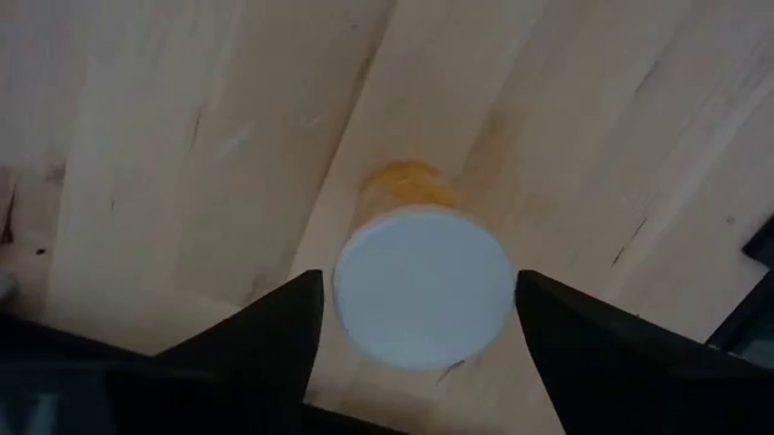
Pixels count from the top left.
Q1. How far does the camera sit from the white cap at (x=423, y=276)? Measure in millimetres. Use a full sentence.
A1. The white cap at (x=423, y=276) appears at a camera distance of 104 millimetres.

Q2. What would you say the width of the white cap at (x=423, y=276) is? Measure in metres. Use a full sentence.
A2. In reality, the white cap at (x=423, y=276) is 0.048 metres wide.

